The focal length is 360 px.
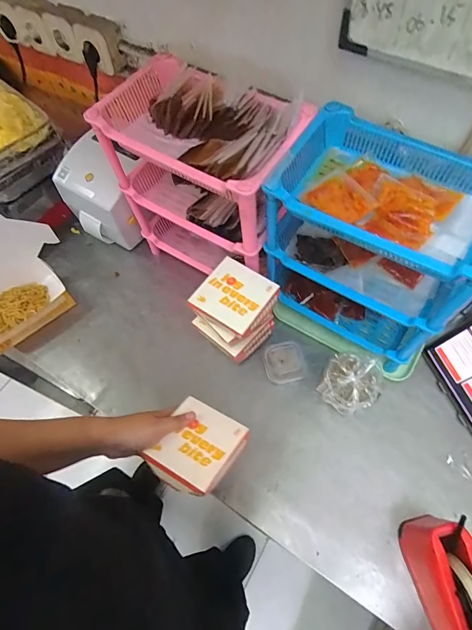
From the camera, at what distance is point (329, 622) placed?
108.5 centimetres

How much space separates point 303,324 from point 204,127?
15.92 inches

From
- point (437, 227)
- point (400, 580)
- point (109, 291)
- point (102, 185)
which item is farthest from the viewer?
point (109, 291)

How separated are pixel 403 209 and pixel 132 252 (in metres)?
0.632

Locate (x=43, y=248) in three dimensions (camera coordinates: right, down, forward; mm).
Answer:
(-417, -144, 796)

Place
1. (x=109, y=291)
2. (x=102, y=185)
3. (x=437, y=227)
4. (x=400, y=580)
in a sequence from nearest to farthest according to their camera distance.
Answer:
(x=437, y=227), (x=400, y=580), (x=102, y=185), (x=109, y=291)

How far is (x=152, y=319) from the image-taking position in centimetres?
77.2

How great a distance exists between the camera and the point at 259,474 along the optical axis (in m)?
0.623

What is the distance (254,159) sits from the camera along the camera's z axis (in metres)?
0.465

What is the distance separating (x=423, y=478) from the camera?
60.0cm

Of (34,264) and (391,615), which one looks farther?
(34,264)

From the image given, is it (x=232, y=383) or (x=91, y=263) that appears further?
(x=91, y=263)

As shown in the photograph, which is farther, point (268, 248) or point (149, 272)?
point (149, 272)

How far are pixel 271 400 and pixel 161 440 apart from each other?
252 millimetres

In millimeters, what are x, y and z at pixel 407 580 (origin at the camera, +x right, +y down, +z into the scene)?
(266, 411, 535)

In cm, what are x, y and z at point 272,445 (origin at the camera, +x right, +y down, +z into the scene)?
(6.7, 23.7, 64.5)

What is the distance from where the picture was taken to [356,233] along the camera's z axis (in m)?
0.449

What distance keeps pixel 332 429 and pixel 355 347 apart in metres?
0.163

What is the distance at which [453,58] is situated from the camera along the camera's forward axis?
0.440 meters

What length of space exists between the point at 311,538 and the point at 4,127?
0.987 metres

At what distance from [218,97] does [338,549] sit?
73.7cm

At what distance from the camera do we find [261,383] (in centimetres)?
69.6

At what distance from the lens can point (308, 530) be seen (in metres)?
0.574
